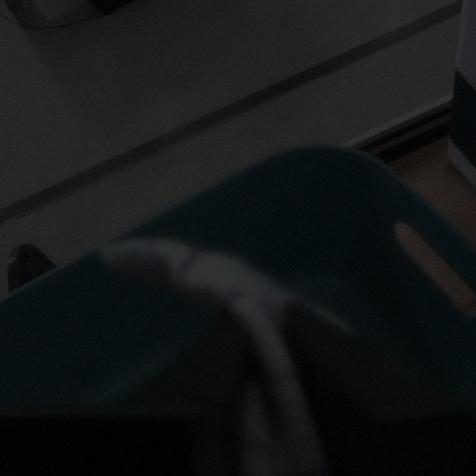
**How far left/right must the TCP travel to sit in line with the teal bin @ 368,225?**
78 mm right

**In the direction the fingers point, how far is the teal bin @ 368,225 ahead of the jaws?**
158 mm

